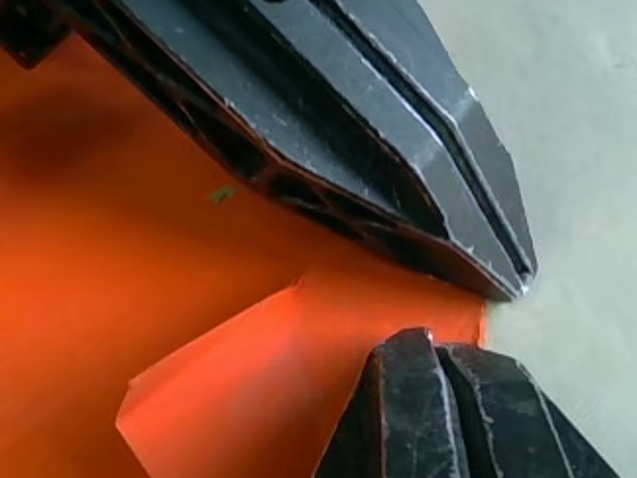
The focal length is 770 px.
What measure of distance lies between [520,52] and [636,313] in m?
0.052

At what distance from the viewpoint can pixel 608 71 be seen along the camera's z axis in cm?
12.6

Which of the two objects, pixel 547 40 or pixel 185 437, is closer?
pixel 185 437

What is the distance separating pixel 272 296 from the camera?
10.9 centimetres

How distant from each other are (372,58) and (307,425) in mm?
46

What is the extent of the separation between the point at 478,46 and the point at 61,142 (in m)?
0.071

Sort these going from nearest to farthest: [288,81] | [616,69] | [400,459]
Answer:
[400,459] < [288,81] < [616,69]

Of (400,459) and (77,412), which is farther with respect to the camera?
(77,412)

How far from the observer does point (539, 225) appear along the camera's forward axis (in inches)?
4.41

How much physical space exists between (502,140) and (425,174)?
33mm

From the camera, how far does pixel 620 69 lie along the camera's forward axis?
12.6 cm

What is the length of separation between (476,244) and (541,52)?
0.154 ft

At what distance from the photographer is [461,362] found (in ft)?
0.281

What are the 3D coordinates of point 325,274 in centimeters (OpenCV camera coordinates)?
(0.1, 0.5, 11.4)

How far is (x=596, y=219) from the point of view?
11.2 cm

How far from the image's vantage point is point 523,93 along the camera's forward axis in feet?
0.413

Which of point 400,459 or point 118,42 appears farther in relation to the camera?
point 118,42

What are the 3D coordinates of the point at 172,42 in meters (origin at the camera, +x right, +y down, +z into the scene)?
(-0.017, -0.022, 0.091)

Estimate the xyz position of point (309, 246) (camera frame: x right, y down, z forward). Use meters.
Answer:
(-0.001, 0.001, 0.116)

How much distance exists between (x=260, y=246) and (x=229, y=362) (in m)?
0.020

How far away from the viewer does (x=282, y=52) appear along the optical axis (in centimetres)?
9.2

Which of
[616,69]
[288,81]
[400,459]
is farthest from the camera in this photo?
[616,69]

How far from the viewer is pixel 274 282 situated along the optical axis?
0.111 metres
